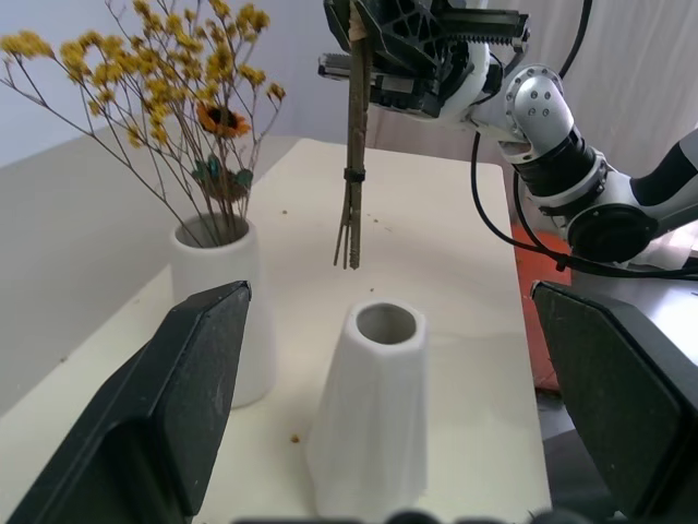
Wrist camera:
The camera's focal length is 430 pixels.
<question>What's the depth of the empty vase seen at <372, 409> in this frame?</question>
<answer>0.22 m</answer>
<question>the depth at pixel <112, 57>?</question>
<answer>0.24 m</answer>
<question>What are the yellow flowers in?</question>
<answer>The yellow flowers are in the white vase on the left.</answer>
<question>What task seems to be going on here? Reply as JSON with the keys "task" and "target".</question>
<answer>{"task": "placing a bundle of stems into a vase", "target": "empty white vase"}</answer>
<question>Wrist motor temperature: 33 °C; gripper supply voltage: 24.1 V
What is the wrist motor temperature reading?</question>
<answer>The wrist motor temperature is 33 °C.</answer>
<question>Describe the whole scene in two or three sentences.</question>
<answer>Two white vases stand on a cream-coloured table; one holds yellow flowers and an orange bloom, and the other is empty. A white and black robot arm holds a bundle of brown stems upright over the table. Dark gripper jaws show at the left and right edges of the view.</answer>
